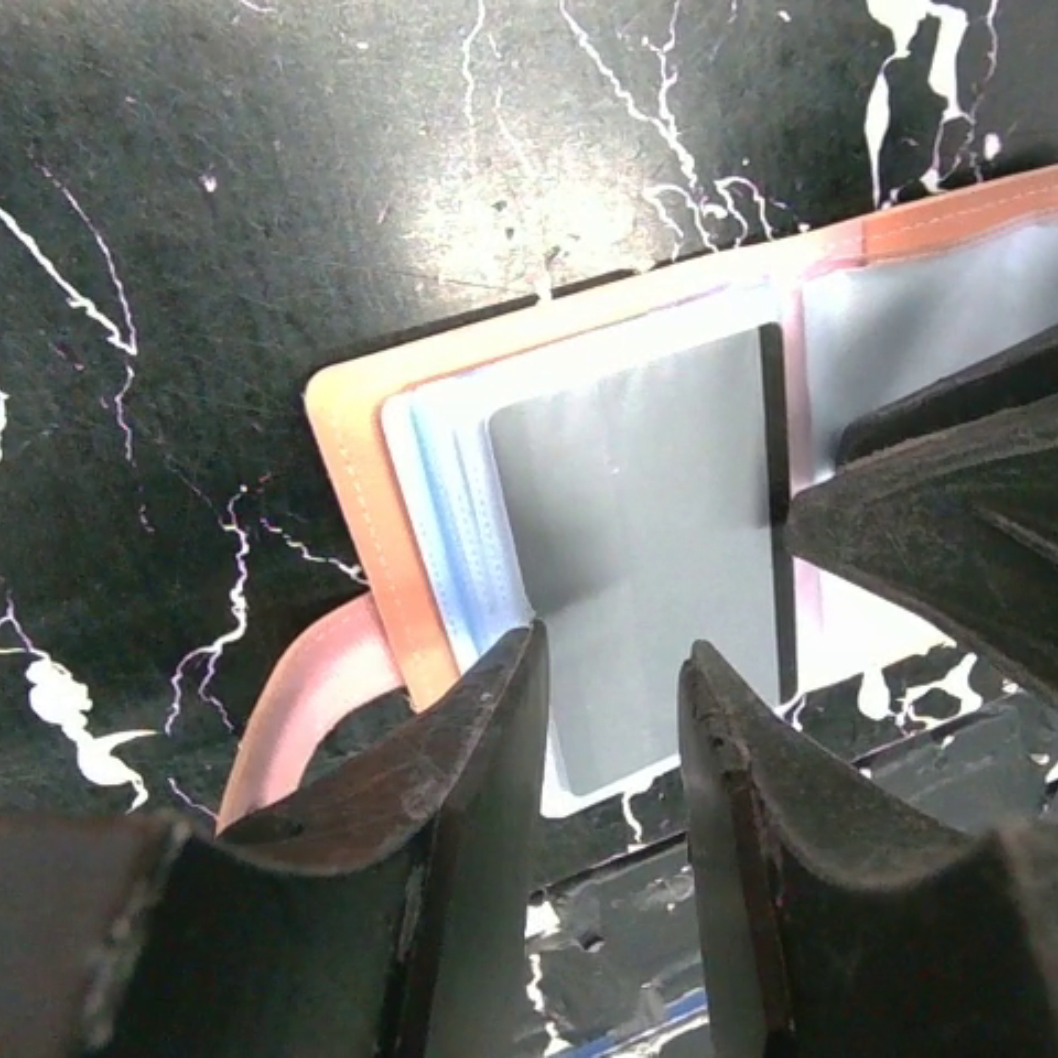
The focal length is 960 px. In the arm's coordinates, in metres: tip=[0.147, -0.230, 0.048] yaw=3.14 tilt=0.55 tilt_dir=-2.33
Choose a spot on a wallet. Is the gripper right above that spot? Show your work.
Wallet: pixel (578, 446)
Going straight down, the gripper lands at: (551, 573)
Gap right in the image ≈ 0.006 m
Gap up in the image ≈ 0.023 m
Image right, in the arm's axes = (cos(yaw), sin(yaw)) = (cos(3.14), sin(3.14)) = (-1.000, 0.002)
Image up, in the arm's axes = (-sin(yaw), cos(yaw)) = (-0.002, -1.000)
Move = gap right * image right + gap up * image up = 0.006 * (-1.000, 0.002) + 0.023 * (-0.002, -1.000) = (-0.006, -0.023) m
Goal = tip + move = (0.147, -0.230) + (-0.006, -0.023) = (0.141, -0.253) m
Length of the move = sqrt((-0.006)^2 + (-0.023)^2) = 0.024 m
Lined up (within 0.02 m)? 0.024 >= 0.02, so no
